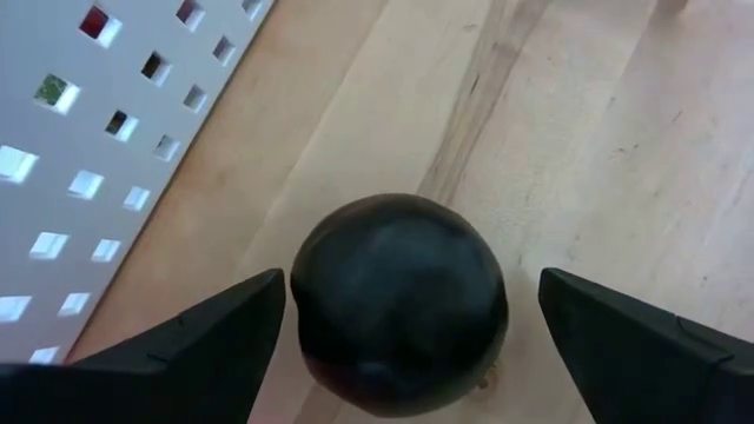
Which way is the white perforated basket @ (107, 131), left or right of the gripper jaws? Left
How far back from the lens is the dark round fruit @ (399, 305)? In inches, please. ~3.3 inches
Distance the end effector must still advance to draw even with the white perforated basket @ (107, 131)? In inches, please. ~0.6 inches
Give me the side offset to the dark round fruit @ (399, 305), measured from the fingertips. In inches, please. Left: 0.2 inches
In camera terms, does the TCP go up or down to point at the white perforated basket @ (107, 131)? Up
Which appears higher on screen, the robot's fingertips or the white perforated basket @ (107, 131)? The white perforated basket @ (107, 131)
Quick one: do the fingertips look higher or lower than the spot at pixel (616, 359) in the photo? Higher
